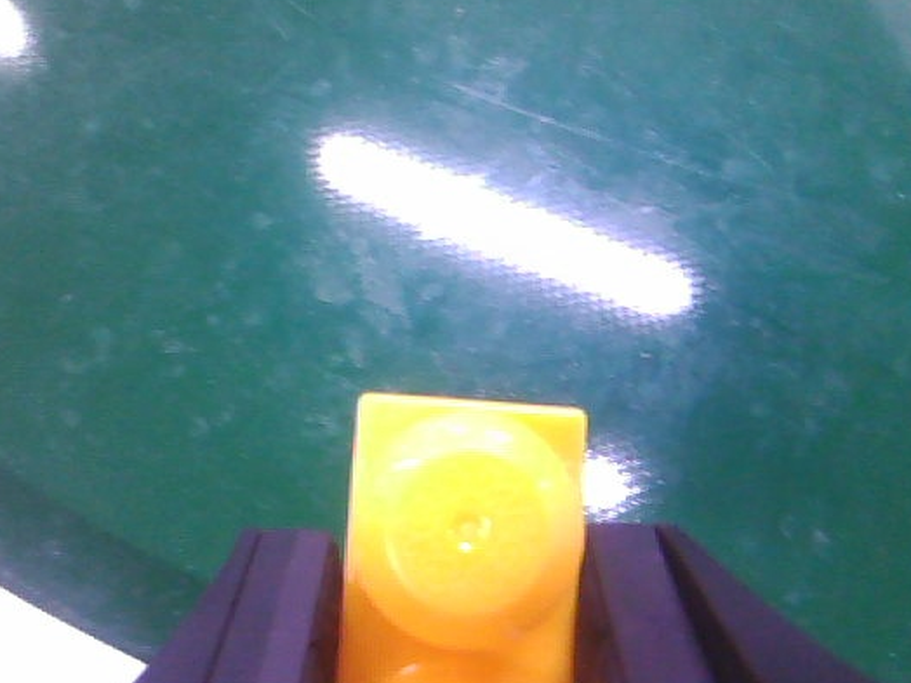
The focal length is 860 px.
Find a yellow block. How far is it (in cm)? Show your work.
Pixel: (466, 523)
Endpoints: (344, 599), (572, 614)
Apparent size = sqrt((572 - 344)**2 + (614 - 599)**2) = 228 px
Physical size ~ 2.9 cm
Distance from the camera = focal length * physical size / apparent size = 860 * 2.9 / 228 = 10.9 cm
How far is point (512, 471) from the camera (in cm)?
10.2
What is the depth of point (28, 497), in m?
0.301
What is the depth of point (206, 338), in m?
0.336
